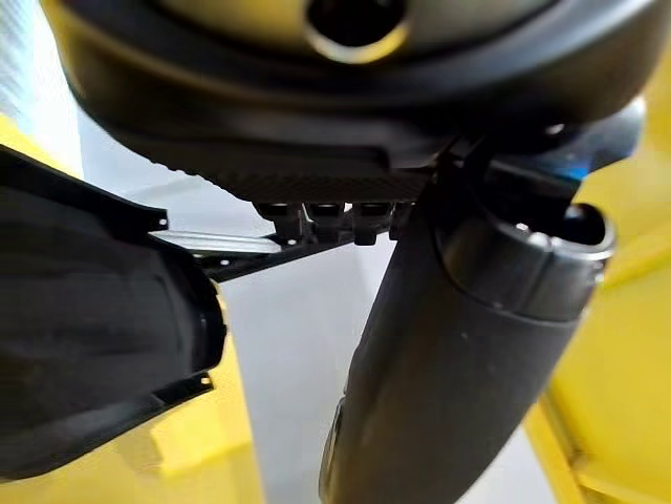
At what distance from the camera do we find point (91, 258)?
18.1 cm

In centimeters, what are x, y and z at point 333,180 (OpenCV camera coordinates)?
(-0.3, -1.8, 6.7)

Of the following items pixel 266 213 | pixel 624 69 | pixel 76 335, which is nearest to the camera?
pixel 624 69

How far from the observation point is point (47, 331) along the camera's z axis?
0.152 meters

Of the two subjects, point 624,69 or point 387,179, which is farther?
point 387,179

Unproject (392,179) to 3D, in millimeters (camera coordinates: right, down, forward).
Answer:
(8, -17, 63)

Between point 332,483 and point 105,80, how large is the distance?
0.325 ft

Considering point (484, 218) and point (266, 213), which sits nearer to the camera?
point (484, 218)

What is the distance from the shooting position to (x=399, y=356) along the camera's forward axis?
0.209 feet

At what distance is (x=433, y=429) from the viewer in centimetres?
6.6

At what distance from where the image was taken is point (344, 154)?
0.059m

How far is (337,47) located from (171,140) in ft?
0.111

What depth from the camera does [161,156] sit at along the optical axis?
6.1 centimetres

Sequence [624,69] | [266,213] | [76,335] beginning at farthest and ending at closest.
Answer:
[76,335], [266,213], [624,69]

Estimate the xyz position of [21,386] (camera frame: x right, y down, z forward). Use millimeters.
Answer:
(-144, 53, 137)

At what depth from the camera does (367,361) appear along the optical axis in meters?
0.071

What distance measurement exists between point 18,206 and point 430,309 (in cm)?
19.5

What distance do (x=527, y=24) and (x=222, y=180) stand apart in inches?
2.32

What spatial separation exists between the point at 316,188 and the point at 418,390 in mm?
48

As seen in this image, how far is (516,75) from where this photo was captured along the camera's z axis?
1.76 inches

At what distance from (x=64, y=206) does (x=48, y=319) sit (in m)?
0.062

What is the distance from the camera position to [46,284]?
154 mm
